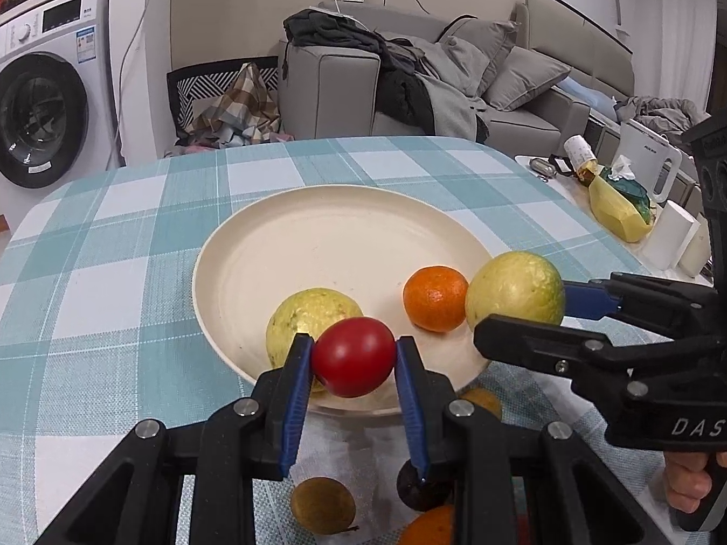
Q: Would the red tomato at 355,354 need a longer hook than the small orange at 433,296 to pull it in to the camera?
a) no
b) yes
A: a)
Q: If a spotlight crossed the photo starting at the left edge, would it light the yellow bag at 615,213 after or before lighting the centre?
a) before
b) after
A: b)
